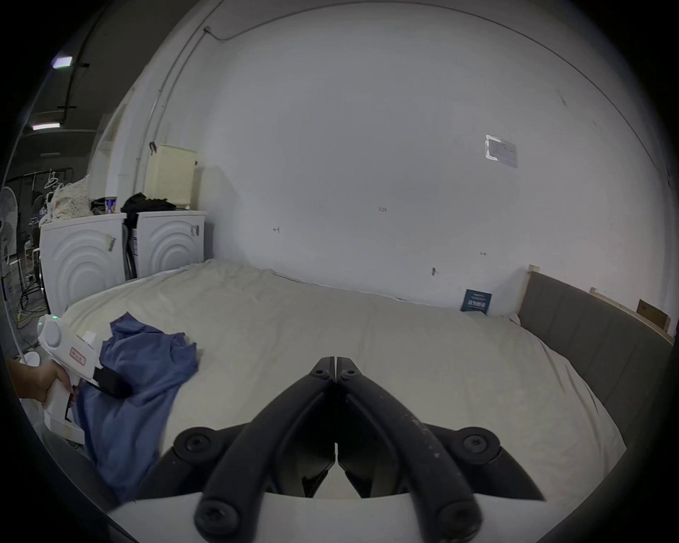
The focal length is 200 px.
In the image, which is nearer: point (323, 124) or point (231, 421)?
point (231, 421)

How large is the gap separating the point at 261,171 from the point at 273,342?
116.9cm

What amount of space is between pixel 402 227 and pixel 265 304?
78.9cm

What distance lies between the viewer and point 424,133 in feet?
2.940

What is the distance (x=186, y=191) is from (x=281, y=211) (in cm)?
88.3

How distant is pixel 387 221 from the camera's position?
1.056 m

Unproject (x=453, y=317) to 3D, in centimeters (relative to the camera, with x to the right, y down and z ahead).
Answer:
(55.0, 22.2, 85.6)

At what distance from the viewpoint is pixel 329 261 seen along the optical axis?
3.885ft

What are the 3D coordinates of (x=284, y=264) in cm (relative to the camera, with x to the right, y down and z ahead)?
(-35.9, -5.1, 127.1)

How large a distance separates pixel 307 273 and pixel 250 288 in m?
0.430

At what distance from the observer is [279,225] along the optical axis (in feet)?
4.049

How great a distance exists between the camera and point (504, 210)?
855 mm

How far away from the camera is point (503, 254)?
0.902 m

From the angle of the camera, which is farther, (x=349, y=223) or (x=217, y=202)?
(x=217, y=202)

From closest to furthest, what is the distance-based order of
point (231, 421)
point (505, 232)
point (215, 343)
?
point (231, 421)
point (215, 343)
point (505, 232)

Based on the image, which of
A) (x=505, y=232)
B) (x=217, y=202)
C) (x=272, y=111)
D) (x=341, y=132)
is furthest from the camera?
(x=217, y=202)

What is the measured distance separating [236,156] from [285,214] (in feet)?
2.215

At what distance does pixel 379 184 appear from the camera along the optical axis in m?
1.027

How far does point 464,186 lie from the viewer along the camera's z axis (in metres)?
0.901

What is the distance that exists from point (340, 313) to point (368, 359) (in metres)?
0.286

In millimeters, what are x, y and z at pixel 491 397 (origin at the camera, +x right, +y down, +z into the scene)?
(384, 318, 345)

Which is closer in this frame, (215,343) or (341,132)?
(215,343)

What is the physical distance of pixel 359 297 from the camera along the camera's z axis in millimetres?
978
